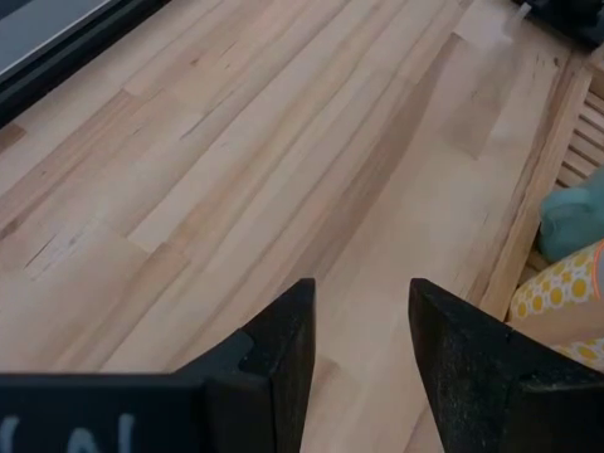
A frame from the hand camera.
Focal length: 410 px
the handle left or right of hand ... right
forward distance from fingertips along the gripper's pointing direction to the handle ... 200 mm
